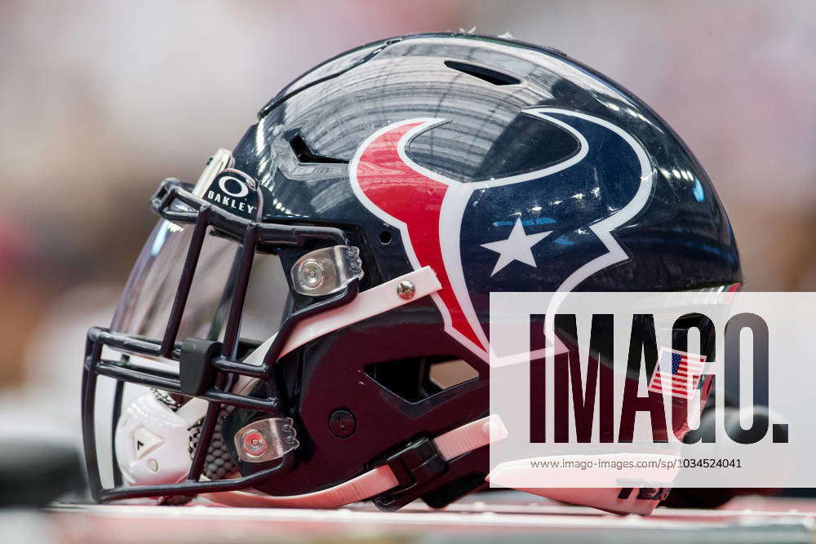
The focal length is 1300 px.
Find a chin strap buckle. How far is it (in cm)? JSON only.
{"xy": [417, 462], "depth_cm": 72.1}
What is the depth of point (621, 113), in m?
0.737
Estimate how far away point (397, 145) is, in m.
0.721
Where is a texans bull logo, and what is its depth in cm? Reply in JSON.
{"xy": [506, 214], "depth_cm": 70.4}
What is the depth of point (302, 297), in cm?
72.7
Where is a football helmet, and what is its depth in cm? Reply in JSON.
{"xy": [386, 273], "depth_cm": 71.5}
